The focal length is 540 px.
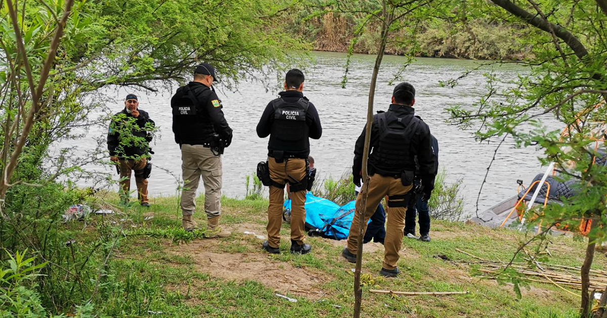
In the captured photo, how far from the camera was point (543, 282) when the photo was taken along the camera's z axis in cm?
615

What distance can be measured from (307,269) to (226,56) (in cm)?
345

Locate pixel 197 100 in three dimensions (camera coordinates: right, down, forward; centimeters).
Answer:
(-112, -62, 568)

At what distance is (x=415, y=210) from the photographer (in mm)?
8055

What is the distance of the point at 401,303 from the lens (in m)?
4.62

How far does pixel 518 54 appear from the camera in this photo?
14.1ft

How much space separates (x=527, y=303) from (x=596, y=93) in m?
2.61

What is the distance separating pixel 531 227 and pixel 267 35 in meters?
5.65

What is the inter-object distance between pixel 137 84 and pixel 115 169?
2.82 m

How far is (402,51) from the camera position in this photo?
3988 millimetres

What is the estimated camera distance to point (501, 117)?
3068 mm

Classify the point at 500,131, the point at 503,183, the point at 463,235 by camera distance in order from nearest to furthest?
the point at 500,131 < the point at 463,235 < the point at 503,183

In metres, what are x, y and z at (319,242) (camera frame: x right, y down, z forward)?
(0.19, 1.00, 6.48)

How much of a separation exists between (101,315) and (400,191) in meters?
2.99

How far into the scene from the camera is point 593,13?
10.2 ft

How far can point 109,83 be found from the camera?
4.52 metres

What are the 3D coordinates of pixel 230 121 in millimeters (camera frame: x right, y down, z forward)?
(-2502, -1273, 18453)

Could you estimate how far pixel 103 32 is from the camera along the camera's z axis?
4.86m

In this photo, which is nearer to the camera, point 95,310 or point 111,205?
point 95,310

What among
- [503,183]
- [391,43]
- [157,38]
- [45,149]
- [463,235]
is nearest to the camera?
[391,43]

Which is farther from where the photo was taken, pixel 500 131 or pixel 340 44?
pixel 340 44

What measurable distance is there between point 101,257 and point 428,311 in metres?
2.71

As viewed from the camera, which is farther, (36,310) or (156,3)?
(156,3)
